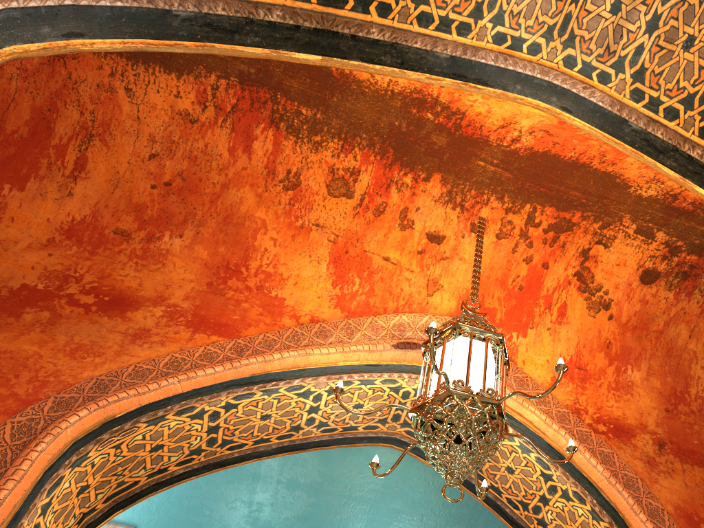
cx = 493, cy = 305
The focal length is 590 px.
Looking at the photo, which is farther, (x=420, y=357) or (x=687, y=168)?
(x=420, y=357)

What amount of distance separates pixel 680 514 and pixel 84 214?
4.66 meters

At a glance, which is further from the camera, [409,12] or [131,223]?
[131,223]

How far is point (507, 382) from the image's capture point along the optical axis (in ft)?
14.5

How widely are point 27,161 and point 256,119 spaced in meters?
1.53

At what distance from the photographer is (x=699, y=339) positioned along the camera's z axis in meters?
5.04

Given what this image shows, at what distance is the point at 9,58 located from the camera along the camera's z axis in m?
1.82

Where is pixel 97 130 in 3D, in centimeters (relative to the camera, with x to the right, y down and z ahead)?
(-275, -121, 404)

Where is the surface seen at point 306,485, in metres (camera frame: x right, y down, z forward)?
(-1.76, 1.71, 5.60)

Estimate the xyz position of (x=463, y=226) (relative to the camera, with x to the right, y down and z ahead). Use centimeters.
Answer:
(-24, -62, 454)

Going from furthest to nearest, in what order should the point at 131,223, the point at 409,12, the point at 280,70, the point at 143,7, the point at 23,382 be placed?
the point at 131,223 → the point at 280,70 → the point at 23,382 → the point at 409,12 → the point at 143,7

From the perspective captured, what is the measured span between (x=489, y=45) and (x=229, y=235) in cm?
245

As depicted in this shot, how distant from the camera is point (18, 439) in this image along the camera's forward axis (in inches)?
117

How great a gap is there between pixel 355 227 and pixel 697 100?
261 centimetres

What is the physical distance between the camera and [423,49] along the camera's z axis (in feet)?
8.94

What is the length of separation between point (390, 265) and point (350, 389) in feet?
3.22

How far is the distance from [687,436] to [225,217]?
3968 millimetres

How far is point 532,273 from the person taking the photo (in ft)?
15.5

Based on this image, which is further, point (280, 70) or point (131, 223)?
point (131, 223)

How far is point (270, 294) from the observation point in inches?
165

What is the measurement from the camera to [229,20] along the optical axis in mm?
2257

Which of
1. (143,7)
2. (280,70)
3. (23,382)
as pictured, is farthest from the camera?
(280,70)

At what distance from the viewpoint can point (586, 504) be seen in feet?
14.0
